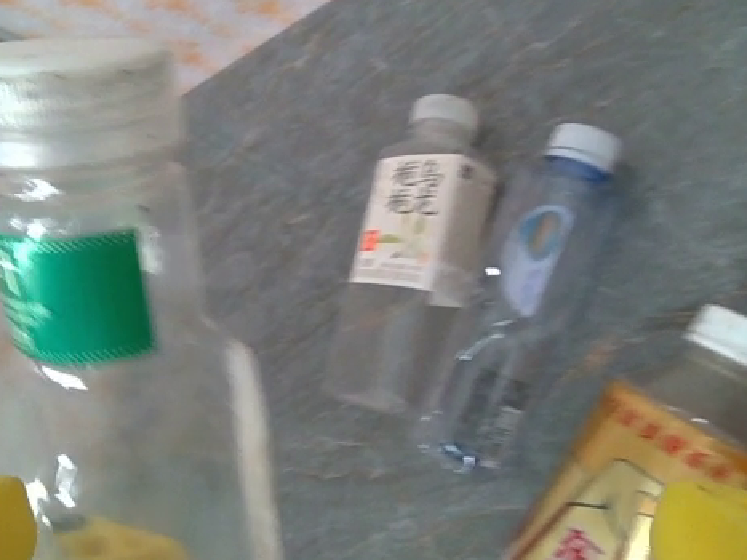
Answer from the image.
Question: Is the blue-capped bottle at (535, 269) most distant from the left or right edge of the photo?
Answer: Left.

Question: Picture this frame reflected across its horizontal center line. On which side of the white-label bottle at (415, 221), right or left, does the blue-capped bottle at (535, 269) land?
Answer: Right.

